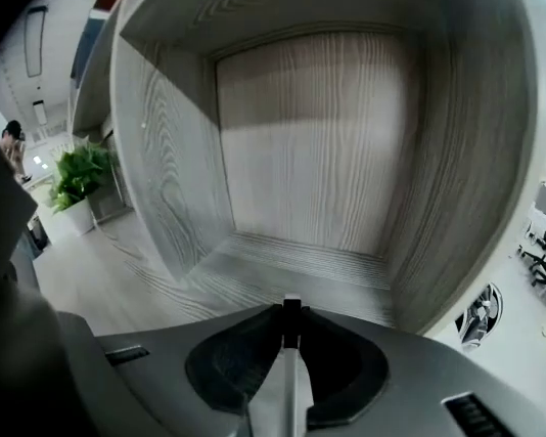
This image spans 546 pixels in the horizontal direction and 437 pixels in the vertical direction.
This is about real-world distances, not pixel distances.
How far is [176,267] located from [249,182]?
0.146 meters

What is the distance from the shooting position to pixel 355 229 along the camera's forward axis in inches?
6.98

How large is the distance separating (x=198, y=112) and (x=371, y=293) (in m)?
0.288

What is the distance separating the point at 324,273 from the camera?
0.167 meters

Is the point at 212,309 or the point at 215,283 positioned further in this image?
the point at 215,283

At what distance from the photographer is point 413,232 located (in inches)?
3.99

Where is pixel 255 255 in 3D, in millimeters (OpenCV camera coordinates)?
(-25, 50, 209)

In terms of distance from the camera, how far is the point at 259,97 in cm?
16.1

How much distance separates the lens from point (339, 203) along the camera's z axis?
17.4 cm

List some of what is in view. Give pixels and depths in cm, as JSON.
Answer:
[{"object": "cubby", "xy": [314, 139], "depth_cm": 15.7}]

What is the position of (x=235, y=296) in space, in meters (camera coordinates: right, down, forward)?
(-0.041, 0.081, 0.152)

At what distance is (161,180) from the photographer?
14.2 cm

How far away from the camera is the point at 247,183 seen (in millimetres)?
221

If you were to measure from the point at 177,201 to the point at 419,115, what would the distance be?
0.264 metres

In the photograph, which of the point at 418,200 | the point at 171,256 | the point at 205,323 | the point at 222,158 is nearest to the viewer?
the point at 205,323

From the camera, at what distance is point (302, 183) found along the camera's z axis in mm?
186

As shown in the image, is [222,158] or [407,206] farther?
[222,158]

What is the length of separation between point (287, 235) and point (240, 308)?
0.124 m
